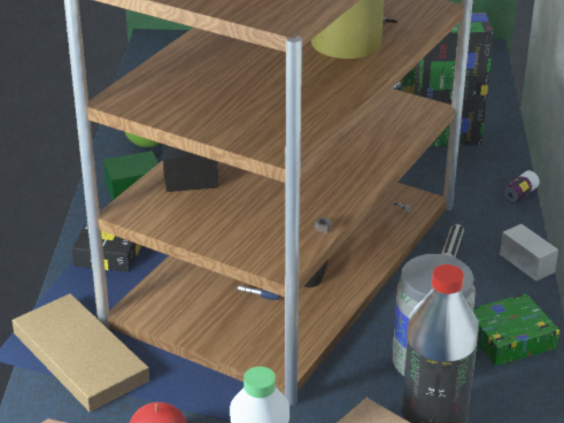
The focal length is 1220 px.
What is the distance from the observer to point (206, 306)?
4.688 ft

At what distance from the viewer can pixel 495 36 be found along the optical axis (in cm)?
202.6

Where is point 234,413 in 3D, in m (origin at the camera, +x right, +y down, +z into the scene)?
(-0.045, 0.193, 1.177)

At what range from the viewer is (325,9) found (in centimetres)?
112.1

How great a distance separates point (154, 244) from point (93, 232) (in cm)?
7.8

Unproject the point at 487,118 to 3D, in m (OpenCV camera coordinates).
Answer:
(0.307, -0.138, 1.814)

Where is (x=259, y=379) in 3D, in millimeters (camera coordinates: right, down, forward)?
(-22, 160, 1163)

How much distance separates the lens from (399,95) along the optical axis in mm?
1555

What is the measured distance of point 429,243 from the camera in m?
1.559

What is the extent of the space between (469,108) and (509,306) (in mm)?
399

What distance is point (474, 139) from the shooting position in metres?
1.748

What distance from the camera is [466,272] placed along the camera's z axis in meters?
1.303

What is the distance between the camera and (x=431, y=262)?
4.324ft

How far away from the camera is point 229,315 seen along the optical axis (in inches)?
55.72
